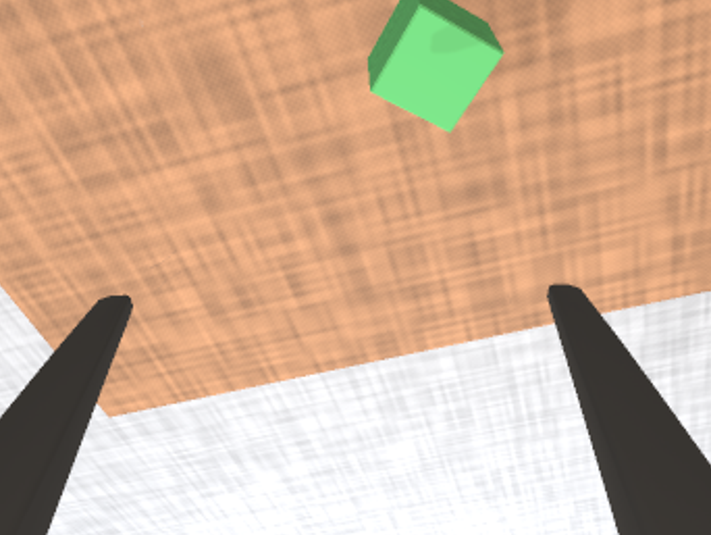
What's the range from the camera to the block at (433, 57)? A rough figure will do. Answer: About 20cm
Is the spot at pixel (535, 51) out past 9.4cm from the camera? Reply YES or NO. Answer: YES
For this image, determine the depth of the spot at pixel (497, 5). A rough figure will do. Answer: About 22cm
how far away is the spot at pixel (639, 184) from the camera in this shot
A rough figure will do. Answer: About 26cm
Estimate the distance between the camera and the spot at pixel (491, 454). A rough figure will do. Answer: About 38cm
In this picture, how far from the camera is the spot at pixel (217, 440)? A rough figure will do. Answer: About 36cm
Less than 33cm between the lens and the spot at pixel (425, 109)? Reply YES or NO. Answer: YES
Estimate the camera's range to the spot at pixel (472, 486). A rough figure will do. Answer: About 40cm
